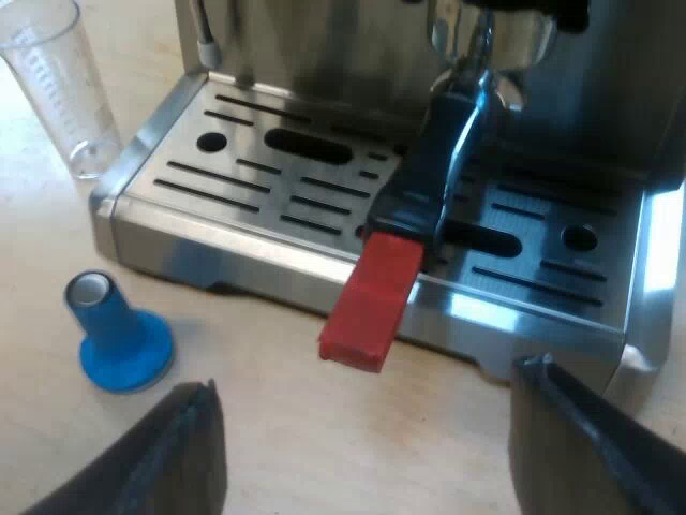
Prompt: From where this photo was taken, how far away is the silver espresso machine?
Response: 38.2 centimetres

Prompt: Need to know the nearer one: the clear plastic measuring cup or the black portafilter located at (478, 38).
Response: the black portafilter

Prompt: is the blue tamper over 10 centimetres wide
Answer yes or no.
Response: no

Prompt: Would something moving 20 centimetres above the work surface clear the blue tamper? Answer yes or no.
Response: yes

